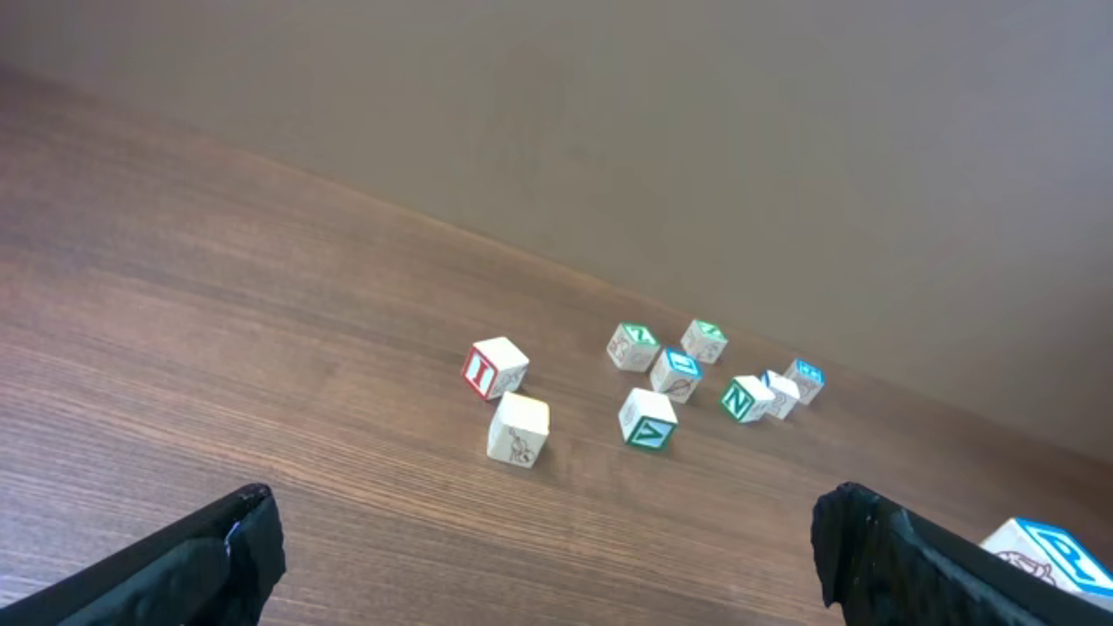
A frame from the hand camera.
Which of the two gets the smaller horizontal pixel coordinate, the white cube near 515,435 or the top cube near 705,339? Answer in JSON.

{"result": "the white cube"}

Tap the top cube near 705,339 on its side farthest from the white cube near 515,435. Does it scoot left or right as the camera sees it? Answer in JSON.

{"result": "left"}

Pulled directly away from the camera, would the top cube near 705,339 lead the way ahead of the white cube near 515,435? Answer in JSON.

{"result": "yes"}

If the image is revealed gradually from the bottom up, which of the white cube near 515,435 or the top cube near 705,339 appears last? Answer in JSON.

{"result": "the top cube"}

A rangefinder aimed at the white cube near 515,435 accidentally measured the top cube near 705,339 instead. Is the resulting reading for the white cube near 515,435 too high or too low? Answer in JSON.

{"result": "too high"}

